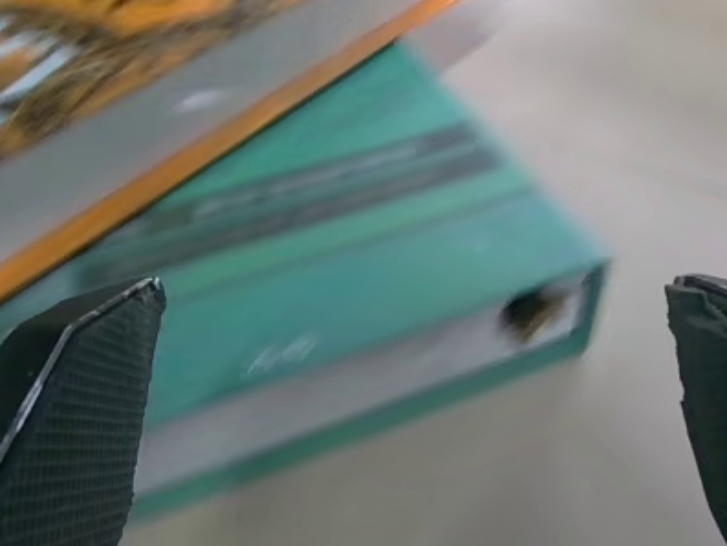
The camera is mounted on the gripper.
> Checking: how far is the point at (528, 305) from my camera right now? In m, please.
0.156 metres.
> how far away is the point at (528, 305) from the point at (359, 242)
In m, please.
0.040 metres.
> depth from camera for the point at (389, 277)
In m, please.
0.158 metres.
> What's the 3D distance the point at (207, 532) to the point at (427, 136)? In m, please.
0.114 metres.
